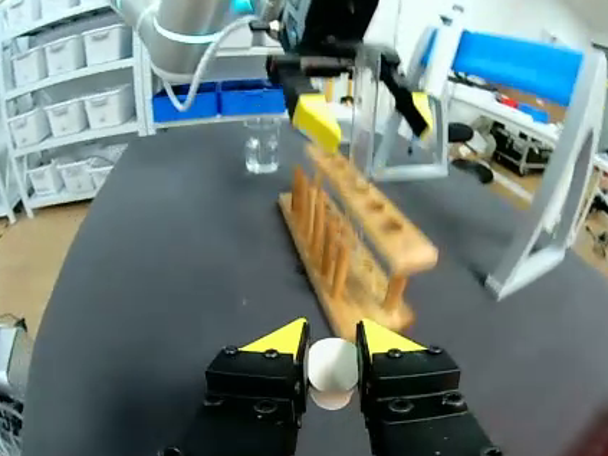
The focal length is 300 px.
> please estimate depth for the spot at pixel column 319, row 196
30.1cm.
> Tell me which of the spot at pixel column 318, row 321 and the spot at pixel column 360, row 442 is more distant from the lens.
The spot at pixel column 318, row 321.
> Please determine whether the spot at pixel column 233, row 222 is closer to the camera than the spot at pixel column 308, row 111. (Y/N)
N.
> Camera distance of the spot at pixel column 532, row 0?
217.1cm.
